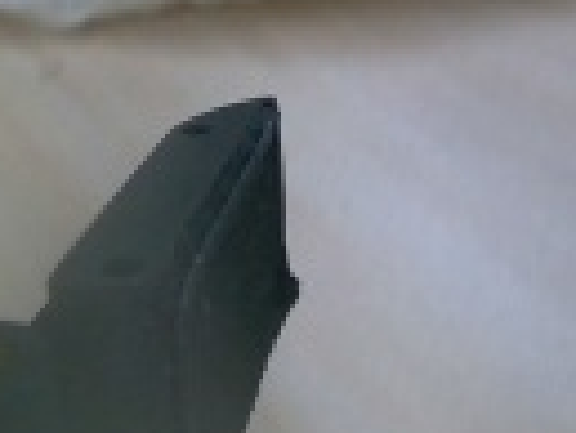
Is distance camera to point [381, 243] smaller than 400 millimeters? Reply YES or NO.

YES

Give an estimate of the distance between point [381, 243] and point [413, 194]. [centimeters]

1.1 centimeters

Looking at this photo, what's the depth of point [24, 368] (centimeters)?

7.0 centimeters

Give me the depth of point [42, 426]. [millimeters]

65 millimeters

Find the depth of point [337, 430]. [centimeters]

15.8 centimeters

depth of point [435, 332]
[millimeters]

159 millimeters

